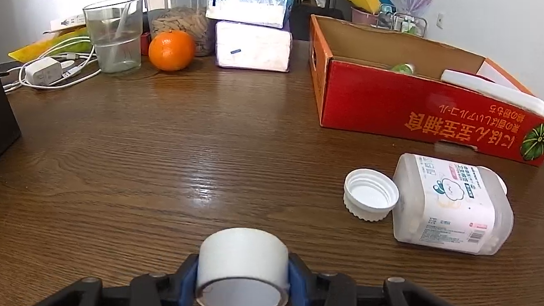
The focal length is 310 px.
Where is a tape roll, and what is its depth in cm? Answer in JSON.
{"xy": [242, 267], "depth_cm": 11.9}
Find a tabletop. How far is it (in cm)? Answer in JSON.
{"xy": [163, 166], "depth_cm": 24.4}
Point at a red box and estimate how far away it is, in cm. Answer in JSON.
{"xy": [424, 112], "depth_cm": 25.9}
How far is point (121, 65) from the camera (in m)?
0.384
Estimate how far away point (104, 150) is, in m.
0.261
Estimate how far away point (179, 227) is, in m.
0.198
